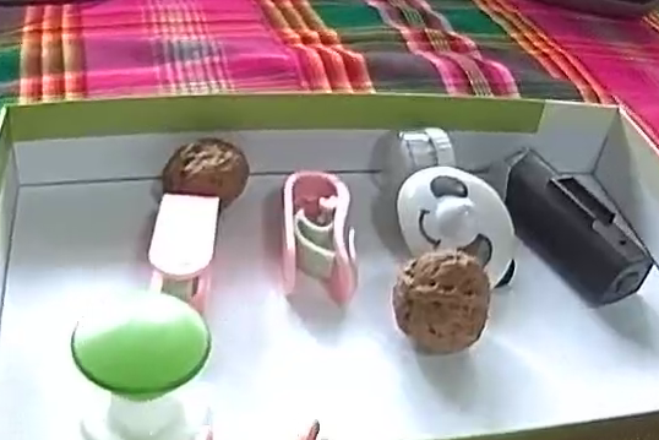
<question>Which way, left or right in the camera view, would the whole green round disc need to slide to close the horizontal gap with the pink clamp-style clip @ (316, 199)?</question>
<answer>right</answer>
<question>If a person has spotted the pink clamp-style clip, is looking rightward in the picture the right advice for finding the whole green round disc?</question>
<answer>no</answer>
